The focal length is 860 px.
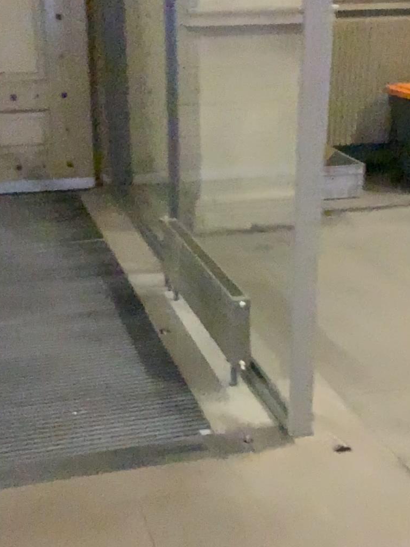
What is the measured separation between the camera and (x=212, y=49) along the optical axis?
16.6 ft

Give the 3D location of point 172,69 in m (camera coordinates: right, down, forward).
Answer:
(-0.16, -1.02, 4.38)

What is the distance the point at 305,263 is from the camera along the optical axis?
341 centimetres

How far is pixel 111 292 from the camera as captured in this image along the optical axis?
439 cm

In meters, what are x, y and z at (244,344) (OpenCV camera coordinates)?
(0.16, 0.29, 3.48)

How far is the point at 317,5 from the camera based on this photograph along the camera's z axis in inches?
192

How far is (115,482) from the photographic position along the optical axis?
2.73m

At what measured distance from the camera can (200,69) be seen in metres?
5.06

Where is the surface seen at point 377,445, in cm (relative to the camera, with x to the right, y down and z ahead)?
(60, 59, 295)

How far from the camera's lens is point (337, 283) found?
448 centimetres

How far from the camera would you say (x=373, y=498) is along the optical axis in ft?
8.68

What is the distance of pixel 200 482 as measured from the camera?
8.98 feet
